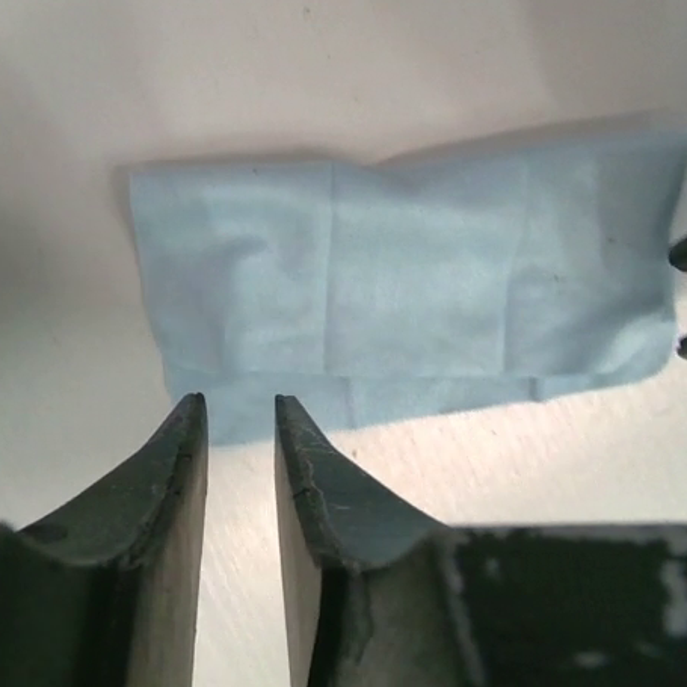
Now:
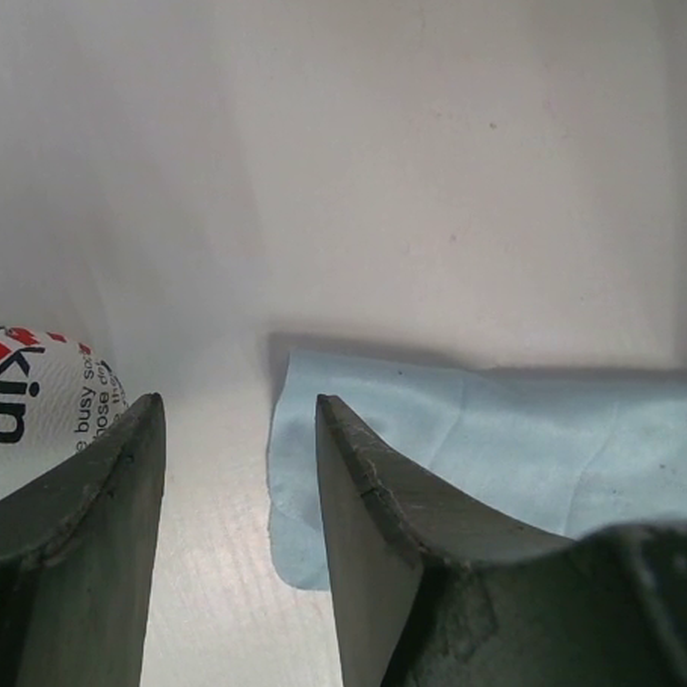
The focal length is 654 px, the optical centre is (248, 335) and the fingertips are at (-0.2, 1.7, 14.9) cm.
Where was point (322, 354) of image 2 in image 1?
[165, 167]
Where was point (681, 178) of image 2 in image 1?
out of view
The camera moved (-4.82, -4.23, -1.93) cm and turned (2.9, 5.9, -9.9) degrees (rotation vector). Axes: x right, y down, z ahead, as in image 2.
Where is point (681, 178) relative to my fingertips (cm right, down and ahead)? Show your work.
In image 1: out of view, so can't triangulate
Estimated depth ≈ 18.8 cm
Right of the camera ≈ 12.6 cm
Down from the camera ≈ -4.5 cm
From the fingertips = (right, down, depth) - fingertips = (12.6, -4.5, 18.8) - (-0.2, 1.7, 14.9) = (12.8, -6.2, 3.9) cm
Would the fingertips close on that exact spot? no
